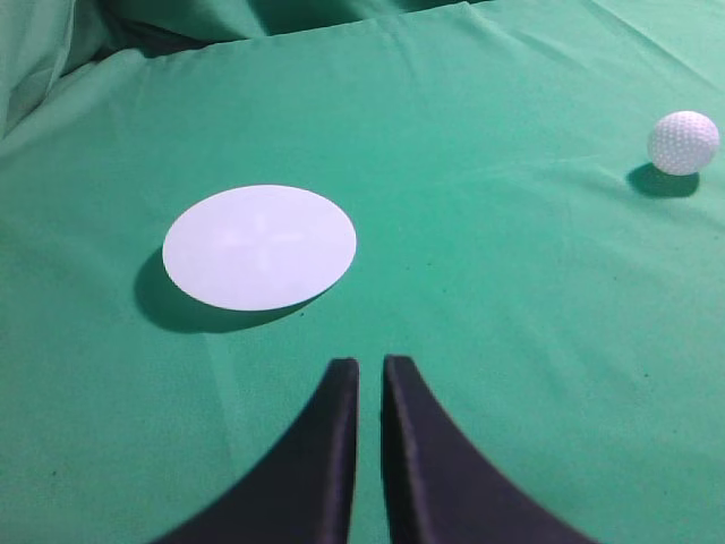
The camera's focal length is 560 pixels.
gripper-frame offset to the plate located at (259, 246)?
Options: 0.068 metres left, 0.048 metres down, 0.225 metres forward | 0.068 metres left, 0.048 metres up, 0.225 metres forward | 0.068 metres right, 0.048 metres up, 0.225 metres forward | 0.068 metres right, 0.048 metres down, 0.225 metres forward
0.068 metres left, 0.048 metres down, 0.225 metres forward
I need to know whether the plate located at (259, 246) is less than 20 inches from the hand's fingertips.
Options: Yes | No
Yes
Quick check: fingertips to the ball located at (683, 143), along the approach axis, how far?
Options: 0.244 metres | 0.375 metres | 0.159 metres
0.244 metres
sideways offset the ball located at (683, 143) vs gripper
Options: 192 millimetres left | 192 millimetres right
192 millimetres right
